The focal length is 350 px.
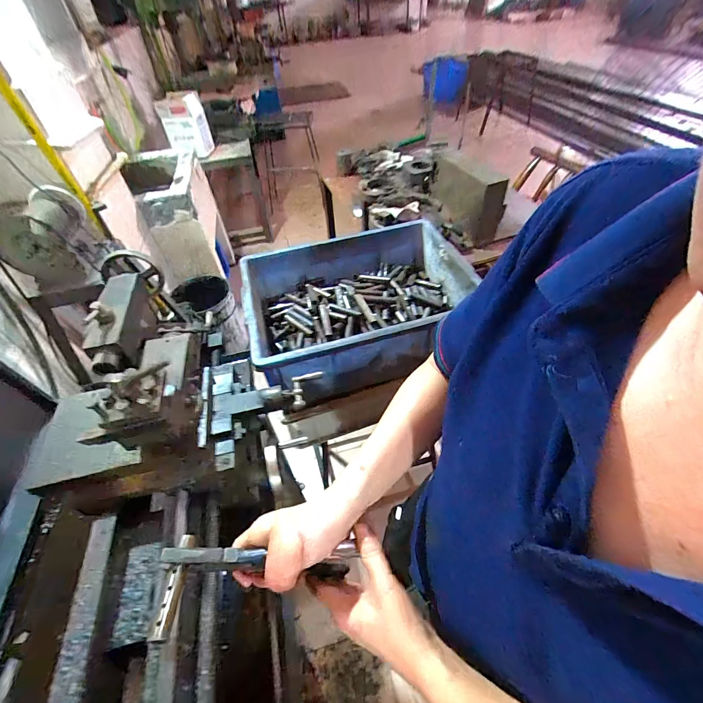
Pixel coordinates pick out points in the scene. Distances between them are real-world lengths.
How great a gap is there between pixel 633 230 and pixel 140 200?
1.88 metres

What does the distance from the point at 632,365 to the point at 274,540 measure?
29.1 centimetres

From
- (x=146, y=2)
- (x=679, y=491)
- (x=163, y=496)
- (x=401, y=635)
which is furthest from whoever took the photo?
(x=146, y=2)

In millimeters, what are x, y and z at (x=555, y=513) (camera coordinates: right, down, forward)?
(115, 91, 197)

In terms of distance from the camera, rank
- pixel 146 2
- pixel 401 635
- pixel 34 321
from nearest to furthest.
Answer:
pixel 401 635 < pixel 34 321 < pixel 146 2

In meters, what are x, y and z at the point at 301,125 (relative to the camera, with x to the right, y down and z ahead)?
(-0.354, -1.591, 2.462)

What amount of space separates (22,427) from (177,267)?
1282mm

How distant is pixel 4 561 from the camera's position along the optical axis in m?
0.61

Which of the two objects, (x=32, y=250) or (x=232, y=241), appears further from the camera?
(x=232, y=241)

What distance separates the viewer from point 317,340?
2.408 feet

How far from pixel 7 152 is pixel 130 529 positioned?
1.20 meters

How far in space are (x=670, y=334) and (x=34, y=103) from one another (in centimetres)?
179.5

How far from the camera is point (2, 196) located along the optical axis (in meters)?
1.09

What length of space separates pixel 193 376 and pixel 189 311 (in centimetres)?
115.3

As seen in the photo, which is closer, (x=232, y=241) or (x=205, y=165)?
(x=205, y=165)

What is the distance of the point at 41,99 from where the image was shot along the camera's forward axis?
3.860 feet

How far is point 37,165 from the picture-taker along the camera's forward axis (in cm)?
107.6

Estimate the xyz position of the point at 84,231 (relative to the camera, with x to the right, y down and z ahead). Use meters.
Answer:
(-0.791, -0.355, 1.038)

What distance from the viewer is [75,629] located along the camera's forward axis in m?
0.39

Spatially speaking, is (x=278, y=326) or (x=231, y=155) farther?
(x=231, y=155)

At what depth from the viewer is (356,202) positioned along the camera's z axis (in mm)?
1646

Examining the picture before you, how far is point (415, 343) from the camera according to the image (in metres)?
0.71

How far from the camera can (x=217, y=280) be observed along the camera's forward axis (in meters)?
1.76
